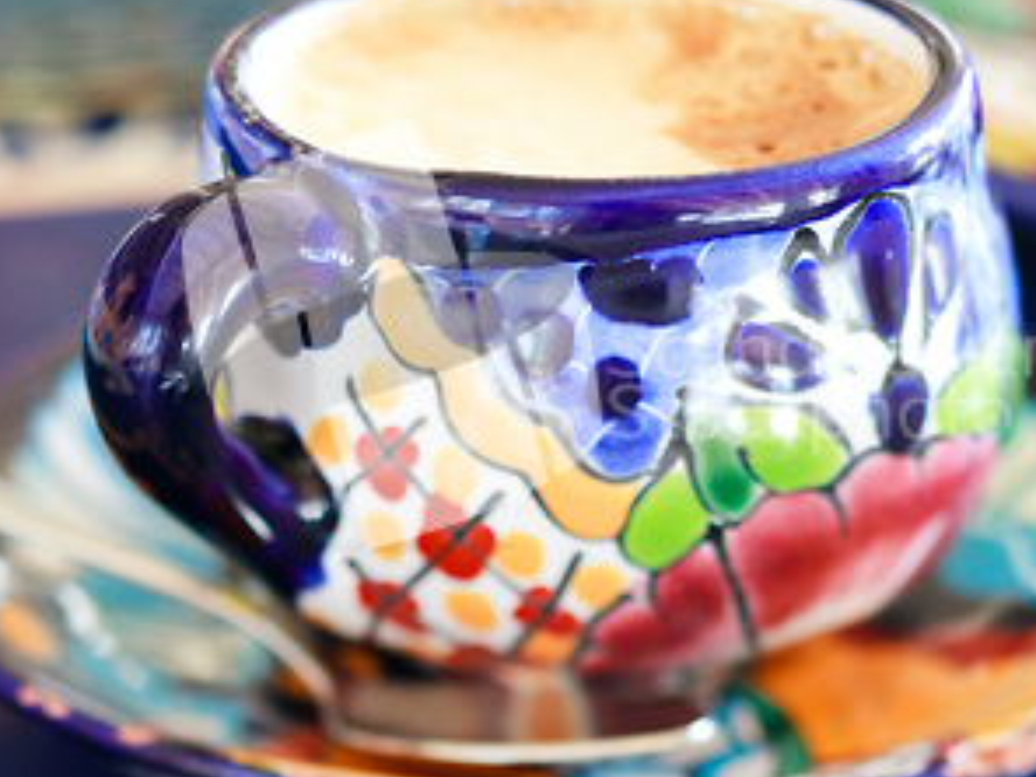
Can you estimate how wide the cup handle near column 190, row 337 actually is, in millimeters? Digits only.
26
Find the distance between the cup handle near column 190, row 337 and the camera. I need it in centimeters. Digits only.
26.5
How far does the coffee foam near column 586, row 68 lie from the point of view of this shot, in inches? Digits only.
13.0
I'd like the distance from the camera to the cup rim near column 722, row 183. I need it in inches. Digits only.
10.5
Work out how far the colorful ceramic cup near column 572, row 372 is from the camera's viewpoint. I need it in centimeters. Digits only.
27.1
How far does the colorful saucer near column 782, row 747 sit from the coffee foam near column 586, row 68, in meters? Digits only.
0.094
